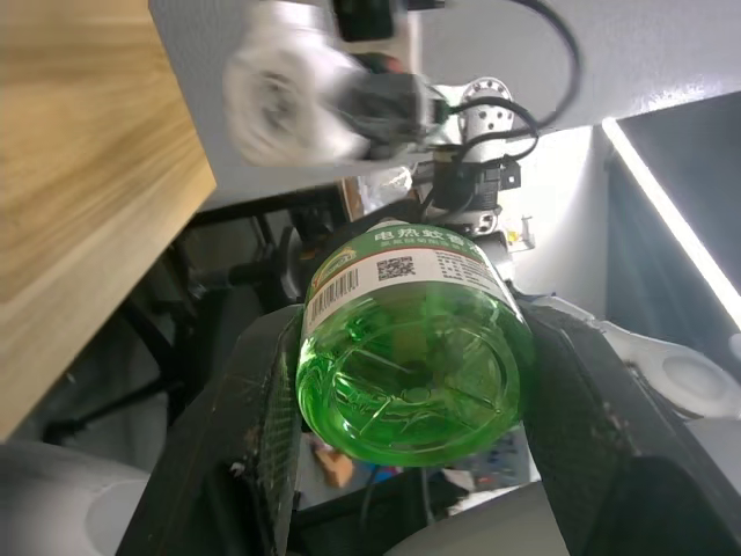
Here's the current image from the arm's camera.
Prompt: How far should the jaws open to grab the green bottle at (418,359), in centimeters? Use a full sentence.
Response: The estimated width of the green bottle at (418,359) is 4.0 centimeters.

